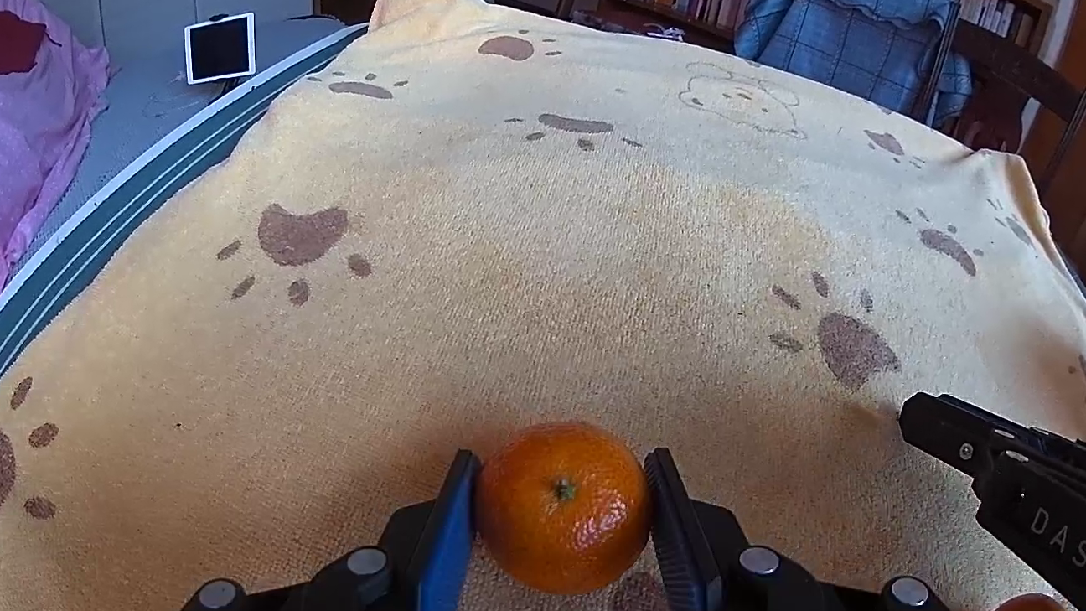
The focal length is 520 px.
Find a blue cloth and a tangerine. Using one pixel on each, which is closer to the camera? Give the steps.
Blue cloth: pixel (835, 22), depth ≈ 102.2 cm
Tangerine: pixel (560, 502), depth ≈ 9.8 cm
Compare the depths: 9.8 < 102.2
Closer to the camera: tangerine
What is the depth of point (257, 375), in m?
0.15
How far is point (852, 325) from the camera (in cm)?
20.0
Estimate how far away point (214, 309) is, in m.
0.16
